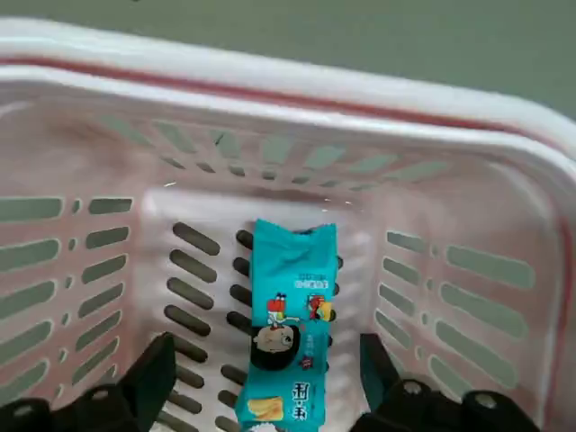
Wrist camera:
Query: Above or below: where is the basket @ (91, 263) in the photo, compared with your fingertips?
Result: above
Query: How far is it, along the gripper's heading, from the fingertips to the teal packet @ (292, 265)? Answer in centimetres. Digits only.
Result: 4.8
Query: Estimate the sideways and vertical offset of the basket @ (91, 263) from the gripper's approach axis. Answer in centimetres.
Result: left by 8.7 / up by 3.1
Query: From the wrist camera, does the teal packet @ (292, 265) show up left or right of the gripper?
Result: right
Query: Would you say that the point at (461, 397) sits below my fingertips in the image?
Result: yes
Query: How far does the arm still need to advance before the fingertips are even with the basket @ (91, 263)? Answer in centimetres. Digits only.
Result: 1.5
